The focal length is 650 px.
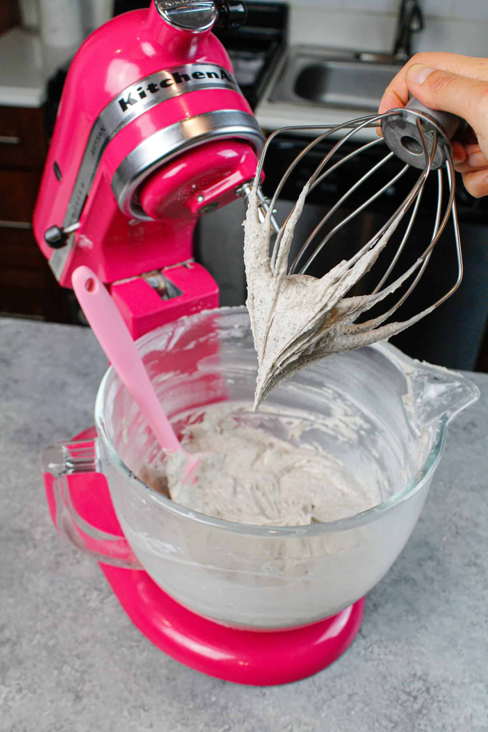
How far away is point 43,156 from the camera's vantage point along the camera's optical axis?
5.64 feet

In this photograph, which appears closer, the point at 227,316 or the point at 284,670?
the point at 284,670

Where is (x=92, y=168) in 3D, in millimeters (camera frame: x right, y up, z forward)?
(-149, 195, 640)

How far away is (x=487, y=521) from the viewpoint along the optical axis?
0.70 meters

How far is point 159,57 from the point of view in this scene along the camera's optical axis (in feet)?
1.91

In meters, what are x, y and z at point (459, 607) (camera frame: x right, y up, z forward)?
(0.21, -0.23, 0.62)

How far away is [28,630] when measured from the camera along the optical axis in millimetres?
584

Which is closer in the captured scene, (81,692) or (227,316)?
(81,692)

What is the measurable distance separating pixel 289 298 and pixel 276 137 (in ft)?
3.90

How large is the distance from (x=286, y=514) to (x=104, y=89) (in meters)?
0.45

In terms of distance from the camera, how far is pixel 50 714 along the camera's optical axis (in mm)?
525

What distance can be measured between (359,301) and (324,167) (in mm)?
1178

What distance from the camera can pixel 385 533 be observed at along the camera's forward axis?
0.51 meters

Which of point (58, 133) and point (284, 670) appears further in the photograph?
point (58, 133)

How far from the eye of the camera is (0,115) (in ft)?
5.41

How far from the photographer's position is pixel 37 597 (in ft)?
2.01

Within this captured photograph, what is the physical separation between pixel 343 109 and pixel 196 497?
1224 millimetres

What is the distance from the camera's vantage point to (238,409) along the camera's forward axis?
2.56ft

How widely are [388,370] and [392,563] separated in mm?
191

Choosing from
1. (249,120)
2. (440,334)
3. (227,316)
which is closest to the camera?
(249,120)

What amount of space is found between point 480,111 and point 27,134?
1462 millimetres

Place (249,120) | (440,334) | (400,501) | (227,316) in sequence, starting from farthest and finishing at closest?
1. (440,334)
2. (227,316)
3. (249,120)
4. (400,501)

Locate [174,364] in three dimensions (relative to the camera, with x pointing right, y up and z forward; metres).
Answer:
(-0.08, 0.00, 0.73)
